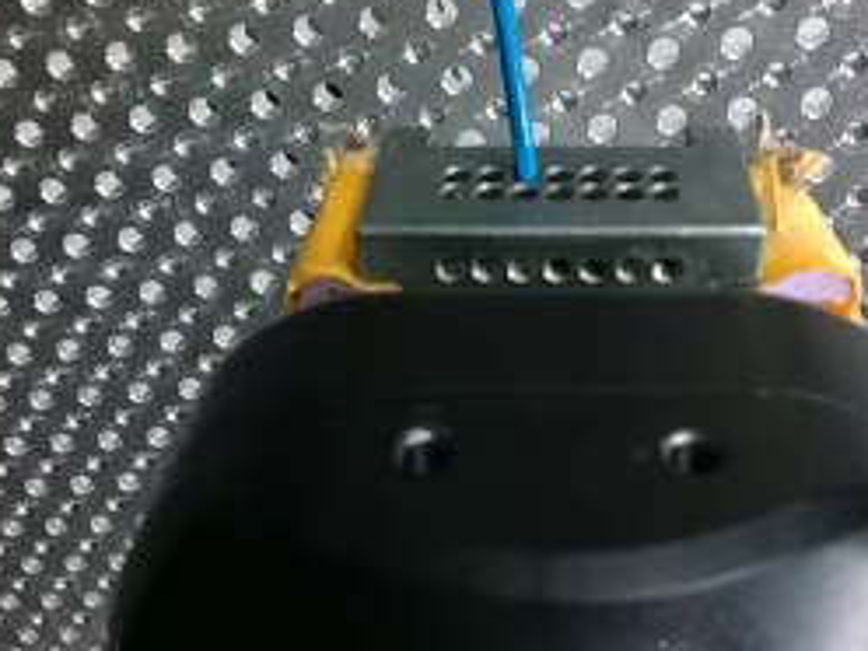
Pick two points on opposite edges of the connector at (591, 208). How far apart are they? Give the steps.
Physical size ~ 4.3 cm
Opposite edges: (365, 208), (757, 208)
Size in the image = 757 - 365 = 392 px
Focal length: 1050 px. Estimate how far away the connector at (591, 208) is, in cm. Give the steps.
Distance from the camera = focal length * physical size / size in the image = 1050 * 4.3 / 392 = 11.5 cm
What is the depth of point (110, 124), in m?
0.327
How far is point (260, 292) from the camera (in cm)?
35.0
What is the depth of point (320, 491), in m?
0.076
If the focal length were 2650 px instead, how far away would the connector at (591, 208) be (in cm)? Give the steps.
Distance from the camera = focal length * physical size / size in the image = 2650 * 4.3 / 392 = 29.1 cm
